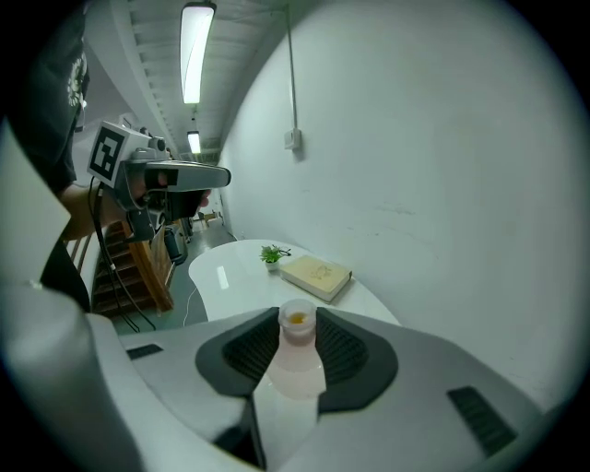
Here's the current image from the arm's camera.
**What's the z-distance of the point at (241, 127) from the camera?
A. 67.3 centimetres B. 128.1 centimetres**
B

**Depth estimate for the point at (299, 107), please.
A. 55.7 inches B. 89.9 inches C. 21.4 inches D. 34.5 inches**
C

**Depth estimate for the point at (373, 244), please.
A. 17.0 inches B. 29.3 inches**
A

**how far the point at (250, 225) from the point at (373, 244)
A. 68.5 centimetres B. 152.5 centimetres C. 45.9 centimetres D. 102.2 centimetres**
B

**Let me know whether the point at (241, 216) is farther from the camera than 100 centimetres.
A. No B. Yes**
B

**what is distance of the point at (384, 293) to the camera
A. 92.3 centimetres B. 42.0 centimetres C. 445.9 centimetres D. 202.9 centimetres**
B

